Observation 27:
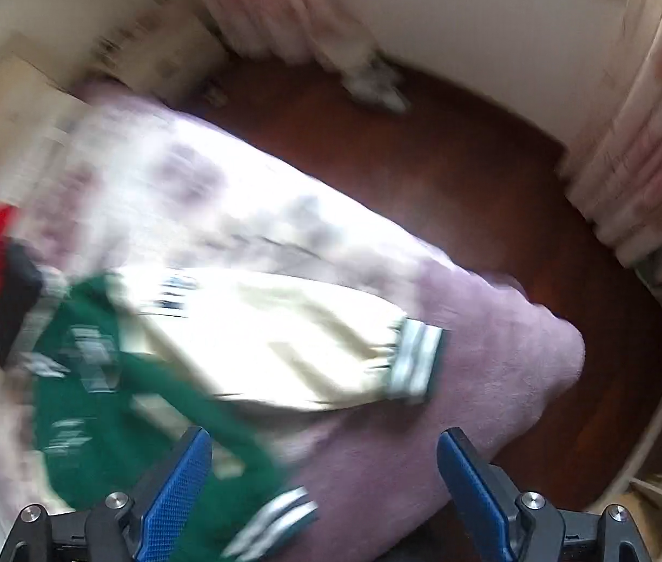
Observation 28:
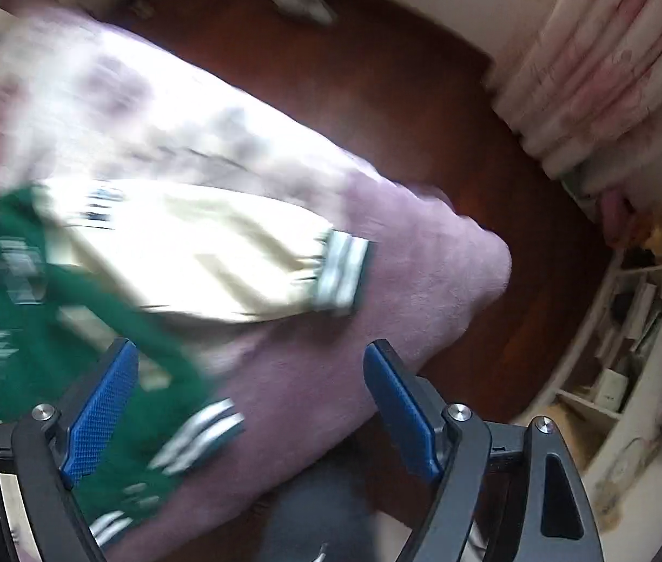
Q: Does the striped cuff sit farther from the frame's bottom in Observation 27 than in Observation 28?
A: no
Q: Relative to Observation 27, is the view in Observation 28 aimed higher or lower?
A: lower
